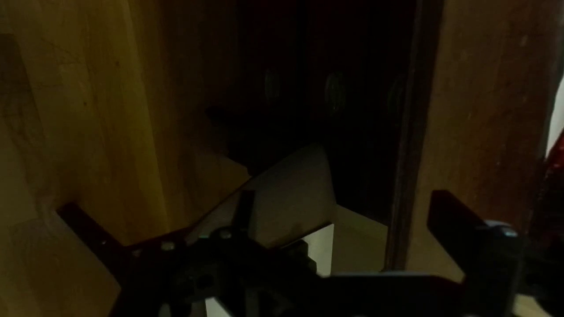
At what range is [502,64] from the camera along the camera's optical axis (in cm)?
24.5

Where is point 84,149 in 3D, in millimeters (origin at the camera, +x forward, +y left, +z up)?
(789, 487, 26)

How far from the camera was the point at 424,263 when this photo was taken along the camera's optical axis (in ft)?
0.82

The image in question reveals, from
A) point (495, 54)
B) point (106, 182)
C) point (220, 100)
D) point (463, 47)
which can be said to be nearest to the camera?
point (463, 47)

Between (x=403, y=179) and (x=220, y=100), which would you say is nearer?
(x=403, y=179)

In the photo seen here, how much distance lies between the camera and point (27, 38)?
67.1 centimetres

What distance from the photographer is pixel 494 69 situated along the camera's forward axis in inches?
9.29

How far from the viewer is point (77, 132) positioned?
2.533ft

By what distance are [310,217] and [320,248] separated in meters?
0.09

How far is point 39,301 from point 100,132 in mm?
446

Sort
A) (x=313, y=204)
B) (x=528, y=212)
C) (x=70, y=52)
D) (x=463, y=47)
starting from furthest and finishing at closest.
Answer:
1. (x=70, y=52)
2. (x=313, y=204)
3. (x=528, y=212)
4. (x=463, y=47)

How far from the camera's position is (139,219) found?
36.22 inches

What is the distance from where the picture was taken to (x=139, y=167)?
0.89 metres

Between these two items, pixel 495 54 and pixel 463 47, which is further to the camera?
pixel 495 54

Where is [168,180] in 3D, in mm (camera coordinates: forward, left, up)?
(951, 339, -58)

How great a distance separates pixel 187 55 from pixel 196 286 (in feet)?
2.90

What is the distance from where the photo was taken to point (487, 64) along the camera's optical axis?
0.740 feet

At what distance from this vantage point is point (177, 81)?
0.90 m

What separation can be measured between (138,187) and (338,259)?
57.2 cm

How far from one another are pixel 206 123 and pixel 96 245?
1.551 feet

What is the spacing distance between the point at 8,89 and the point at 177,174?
16.91 inches

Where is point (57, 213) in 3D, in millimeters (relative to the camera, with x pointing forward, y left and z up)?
(781, 547, -128)
